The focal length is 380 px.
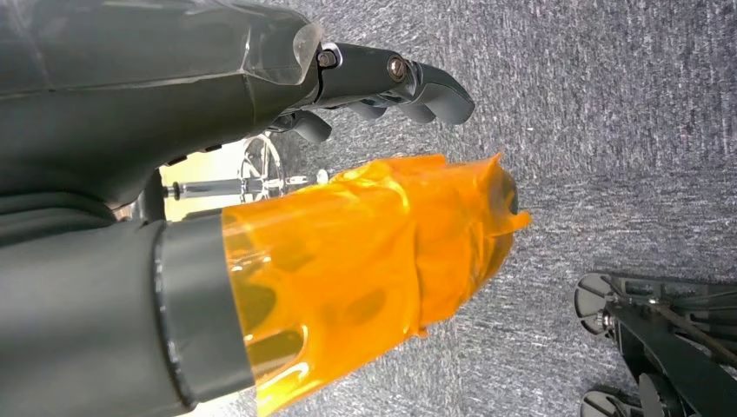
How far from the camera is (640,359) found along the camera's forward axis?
42.0 centimetres
